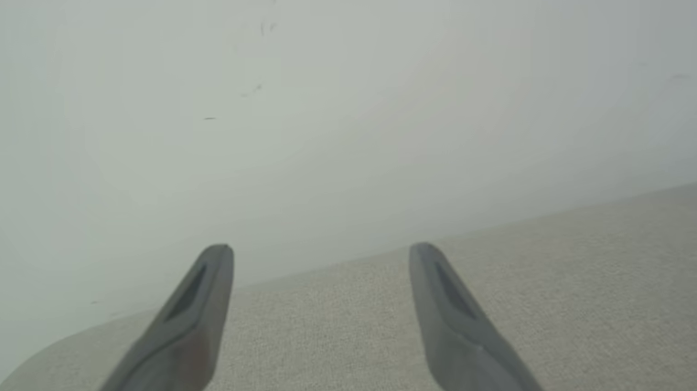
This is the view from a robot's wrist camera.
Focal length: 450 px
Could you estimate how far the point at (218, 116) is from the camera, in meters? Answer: Approximately 0.600 m
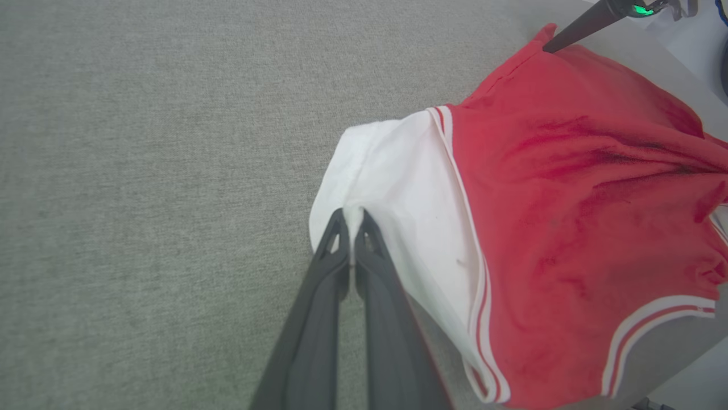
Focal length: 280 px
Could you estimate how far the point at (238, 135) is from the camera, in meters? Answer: Approximately 0.167 m
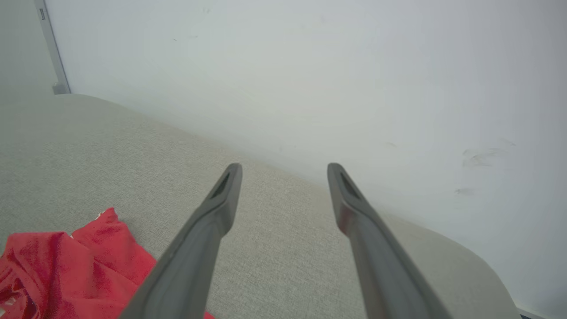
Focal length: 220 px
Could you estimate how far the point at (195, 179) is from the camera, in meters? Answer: Approximately 0.377 m
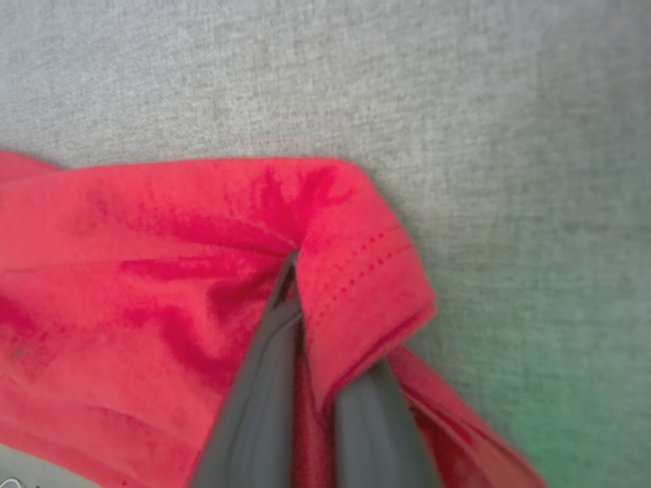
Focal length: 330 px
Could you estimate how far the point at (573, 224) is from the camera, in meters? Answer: Approximately 0.076 m
